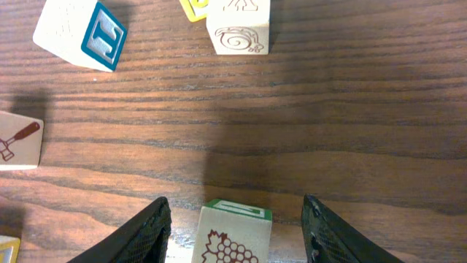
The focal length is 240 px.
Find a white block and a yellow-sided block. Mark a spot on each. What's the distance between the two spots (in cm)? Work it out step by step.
White block: pixel (22, 128), depth ≈ 13.5 cm
Yellow-sided block: pixel (195, 12), depth ≈ 13.9 cm
Offset across the image ≈ 12.1 cm
Depth offset = 13.9 - 13.5 = 0.4 cm
Distance = sqrt(offset across the image^2 + depth offset^2) = sqrt(12.1^2 + 0.4^2) = 12.1 cm
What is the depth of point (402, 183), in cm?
11.7
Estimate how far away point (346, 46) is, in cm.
13.3
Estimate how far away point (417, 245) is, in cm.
11.1
